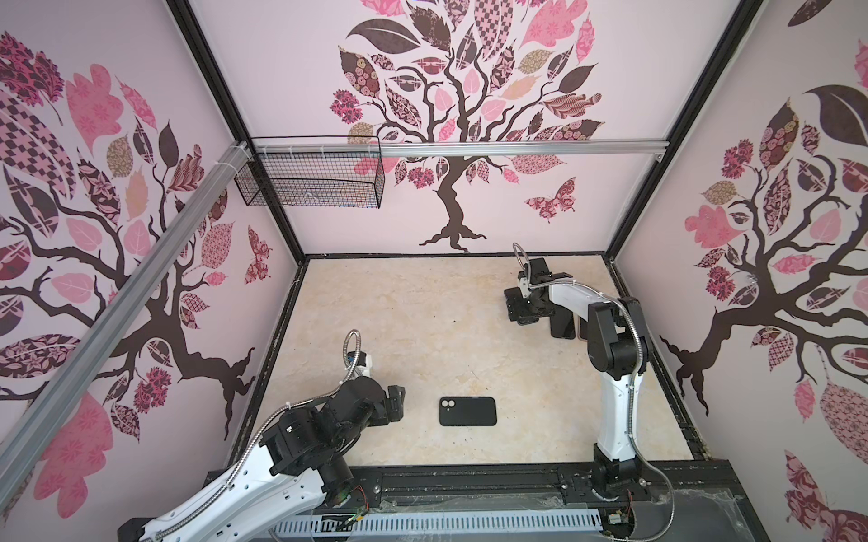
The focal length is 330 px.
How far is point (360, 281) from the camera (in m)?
1.162
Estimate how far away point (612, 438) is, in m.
0.639
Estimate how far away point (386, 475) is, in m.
0.784
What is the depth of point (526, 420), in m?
0.856
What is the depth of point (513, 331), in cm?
103.1
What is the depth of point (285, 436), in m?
0.477
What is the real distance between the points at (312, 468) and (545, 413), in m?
0.577
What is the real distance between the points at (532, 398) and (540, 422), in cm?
6.4
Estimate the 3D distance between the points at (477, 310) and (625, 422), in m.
0.540
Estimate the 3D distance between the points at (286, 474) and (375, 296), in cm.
68.6
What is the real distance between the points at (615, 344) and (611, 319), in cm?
4.6
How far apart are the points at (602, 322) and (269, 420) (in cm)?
57.3
